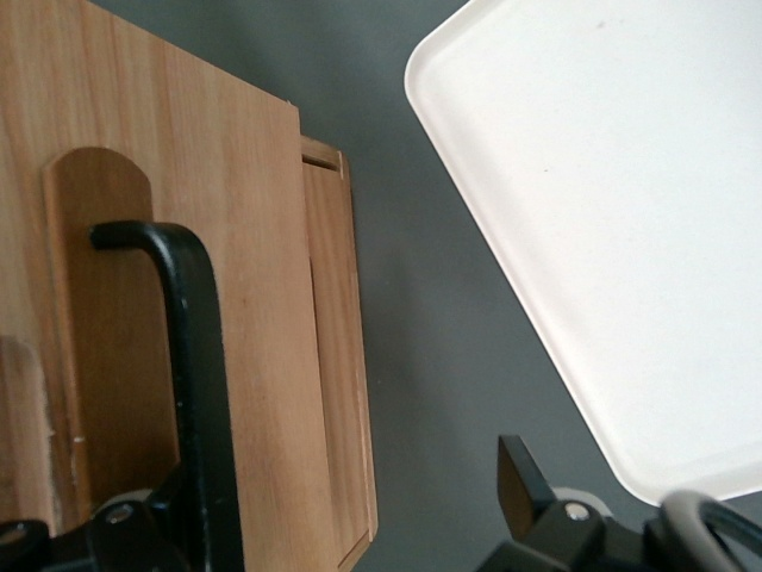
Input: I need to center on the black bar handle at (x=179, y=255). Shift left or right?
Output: Left.
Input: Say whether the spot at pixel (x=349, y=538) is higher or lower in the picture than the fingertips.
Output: Lower.
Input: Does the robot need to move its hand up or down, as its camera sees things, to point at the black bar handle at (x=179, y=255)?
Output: Up.
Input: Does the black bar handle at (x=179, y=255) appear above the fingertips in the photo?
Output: Yes.
